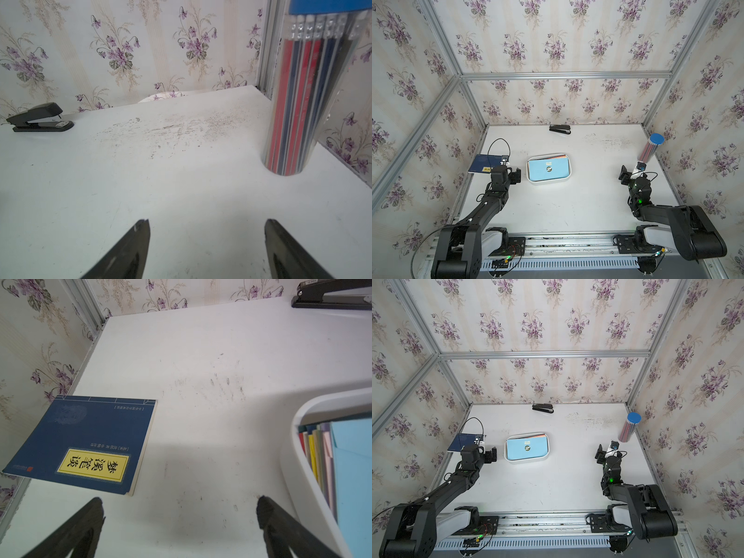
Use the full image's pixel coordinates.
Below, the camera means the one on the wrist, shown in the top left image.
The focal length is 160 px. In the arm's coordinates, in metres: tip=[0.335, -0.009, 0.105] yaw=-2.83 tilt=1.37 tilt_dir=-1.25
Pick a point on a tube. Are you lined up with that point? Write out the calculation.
Tube: pixel (293, 97)
Going straight down, the gripper lands at: (211, 278)
Error right in the image ≈ 0.103 m
Error up in the image ≈ 0.124 m
Image right, in the arm's axes = (cos(yaw), sin(yaw)) = (cos(-2.83), sin(-2.83)) = (-0.952, -0.307)
Image up, in the arm's axes = (-sin(yaw), cos(yaw)) = (0.307, -0.952)
Move = error right * image right + error up * image up = 0.103 * (-0.952, -0.307) + 0.124 * (0.307, -0.952) = (-0.060, -0.150) m
Goal = tip + move = (0.335, -0.009) + (-0.060, -0.150) = (0.275, -0.159) m
Length of the move = sqrt((-0.060)^2 + (-0.150)^2) = 0.162 m
Lined up (within 0.02 m)? 0.162 >= 0.02, so no
